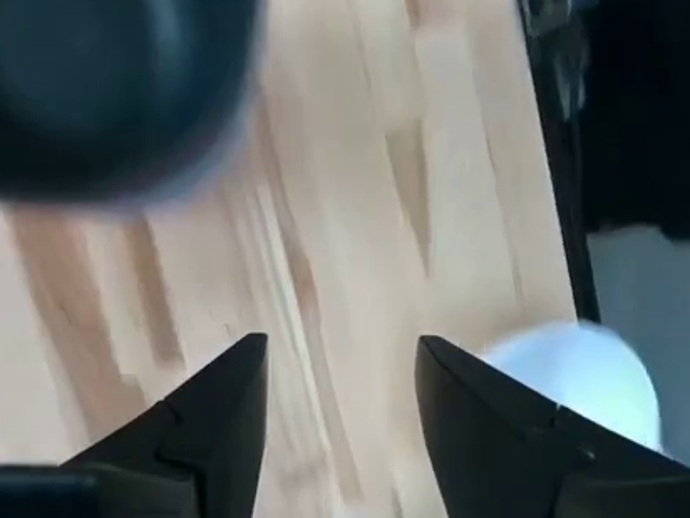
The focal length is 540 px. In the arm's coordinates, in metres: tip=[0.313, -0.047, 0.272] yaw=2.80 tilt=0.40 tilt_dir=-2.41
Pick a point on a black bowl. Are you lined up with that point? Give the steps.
Black bowl: pixel (39, 77)
Going straight down, the gripper lands at: (238, 295)
Error right in the picture ≈ -0.100 m
Error up in the picture ≈ 0.106 m
Picture right, in the arm's axes = (cos(yaw), sin(yaw)) = (cos(2.80), sin(2.80)) = (-0.942, 0.335)
Picture up, in the arm's axes = (-sin(yaw), cos(yaw)) = (-0.335, -0.942)
Move = error right × picture right + error up × picture up = -0.100 × (-0.942, 0.335) + 0.106 × (-0.335, -0.942) = (0.059, -0.133) m
New position = tip + move = (0.313, -0.047) + (0.059, -0.133) = (0.372, -0.180) m
Length of the move = √(0.059² + (-0.133)²) = 0.145 m
Lined up (within 0.02 m)? 0.145 ≥ 0.02, so no
